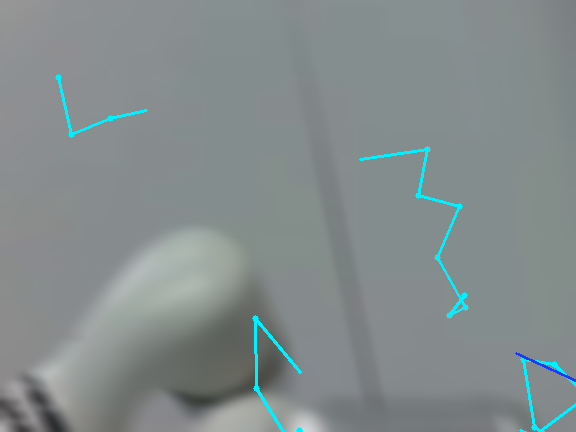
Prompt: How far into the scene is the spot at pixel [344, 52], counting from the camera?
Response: 36.6 in

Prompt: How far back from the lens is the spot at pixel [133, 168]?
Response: 35.9 in

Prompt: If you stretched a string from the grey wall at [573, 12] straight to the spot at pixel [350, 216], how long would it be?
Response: 9.9 in

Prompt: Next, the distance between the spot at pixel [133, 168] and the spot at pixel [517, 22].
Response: 13.0 in

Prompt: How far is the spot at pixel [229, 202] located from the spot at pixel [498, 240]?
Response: 8.4 in

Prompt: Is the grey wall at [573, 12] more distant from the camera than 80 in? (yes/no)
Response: no

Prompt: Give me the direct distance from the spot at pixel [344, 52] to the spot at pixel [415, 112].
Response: 2.9 in

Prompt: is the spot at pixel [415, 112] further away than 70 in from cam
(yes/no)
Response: no

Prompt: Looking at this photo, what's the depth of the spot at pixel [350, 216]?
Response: 35.8 in

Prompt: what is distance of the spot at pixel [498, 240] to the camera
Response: 35.9 in

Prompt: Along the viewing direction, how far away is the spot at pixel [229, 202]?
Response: 35.7 in

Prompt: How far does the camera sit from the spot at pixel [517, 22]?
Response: 37.0 in

